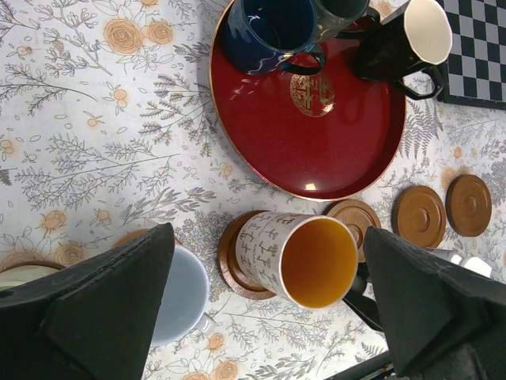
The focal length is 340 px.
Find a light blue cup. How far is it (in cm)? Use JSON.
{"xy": [183, 317], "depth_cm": 29.3}
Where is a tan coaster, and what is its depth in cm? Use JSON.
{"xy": [246, 286], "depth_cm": 41.0}
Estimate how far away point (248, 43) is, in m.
0.36
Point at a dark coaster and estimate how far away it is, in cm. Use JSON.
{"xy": [466, 198], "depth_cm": 58.9}
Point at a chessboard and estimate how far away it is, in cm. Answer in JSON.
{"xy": [495, 69], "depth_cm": 61.8}
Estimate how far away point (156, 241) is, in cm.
13.0
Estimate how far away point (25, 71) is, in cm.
33.1
